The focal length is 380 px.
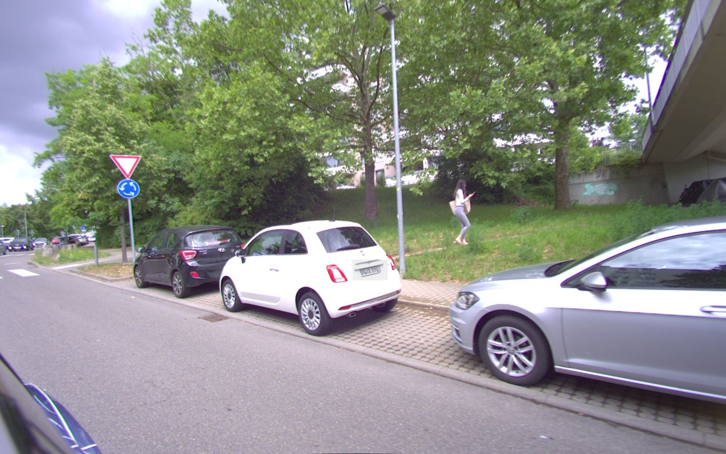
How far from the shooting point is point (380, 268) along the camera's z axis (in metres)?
5.36

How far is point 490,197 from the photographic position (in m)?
22.2

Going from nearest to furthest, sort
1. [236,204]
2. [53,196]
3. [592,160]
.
[236,204] → [592,160] → [53,196]

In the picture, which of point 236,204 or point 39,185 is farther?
point 39,185

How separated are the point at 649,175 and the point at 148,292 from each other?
29.0m

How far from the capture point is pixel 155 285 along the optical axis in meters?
9.11

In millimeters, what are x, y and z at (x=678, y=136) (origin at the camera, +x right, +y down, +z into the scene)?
(14181, -3820, 16656)

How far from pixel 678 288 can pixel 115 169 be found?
15.3 metres

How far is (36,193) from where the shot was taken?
38165 millimetres

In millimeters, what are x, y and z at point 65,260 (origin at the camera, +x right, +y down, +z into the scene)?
(-13841, 1624, 17899)

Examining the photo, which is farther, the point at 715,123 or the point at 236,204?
the point at 236,204

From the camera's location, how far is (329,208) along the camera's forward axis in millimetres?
22220

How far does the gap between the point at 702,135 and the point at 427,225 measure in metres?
12.0

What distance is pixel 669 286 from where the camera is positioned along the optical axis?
2646 mm

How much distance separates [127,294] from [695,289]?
10255 millimetres

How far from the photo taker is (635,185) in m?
25.0

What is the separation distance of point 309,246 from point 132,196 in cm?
956

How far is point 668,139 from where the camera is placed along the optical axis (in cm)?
1765

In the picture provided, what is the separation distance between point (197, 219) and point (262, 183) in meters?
4.64

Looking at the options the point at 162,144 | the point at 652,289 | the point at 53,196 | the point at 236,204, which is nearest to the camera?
the point at 652,289

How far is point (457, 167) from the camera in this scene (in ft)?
74.9

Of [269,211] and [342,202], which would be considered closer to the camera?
[269,211]

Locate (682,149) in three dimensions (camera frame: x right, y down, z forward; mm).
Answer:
(16055, -3653, 18614)
